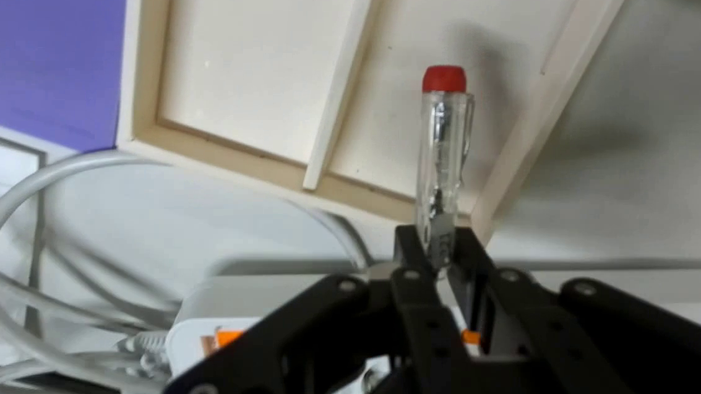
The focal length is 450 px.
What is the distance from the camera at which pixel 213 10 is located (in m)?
0.207

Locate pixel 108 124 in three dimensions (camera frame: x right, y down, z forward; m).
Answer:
(-0.124, -0.037, 0.235)

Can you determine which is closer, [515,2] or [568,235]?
[515,2]

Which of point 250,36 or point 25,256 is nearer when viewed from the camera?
point 250,36

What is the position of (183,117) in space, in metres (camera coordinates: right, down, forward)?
(-0.084, -0.040, 0.230)

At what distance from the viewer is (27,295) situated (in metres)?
0.258

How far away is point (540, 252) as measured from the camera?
257mm

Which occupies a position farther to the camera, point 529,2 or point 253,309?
point 253,309

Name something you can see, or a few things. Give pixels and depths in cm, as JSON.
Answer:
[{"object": "pen", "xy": [440, 143], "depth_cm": 15.6}]

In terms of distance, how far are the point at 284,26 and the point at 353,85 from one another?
0.134ft

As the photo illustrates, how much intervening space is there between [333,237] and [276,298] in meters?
0.048

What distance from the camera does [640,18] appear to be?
19.9cm

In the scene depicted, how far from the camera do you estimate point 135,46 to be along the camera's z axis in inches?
7.86

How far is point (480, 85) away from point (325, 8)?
0.080m

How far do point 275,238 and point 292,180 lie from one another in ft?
0.153

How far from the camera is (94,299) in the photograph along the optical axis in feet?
0.933

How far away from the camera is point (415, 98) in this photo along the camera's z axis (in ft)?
0.718

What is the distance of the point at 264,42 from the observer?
212 mm
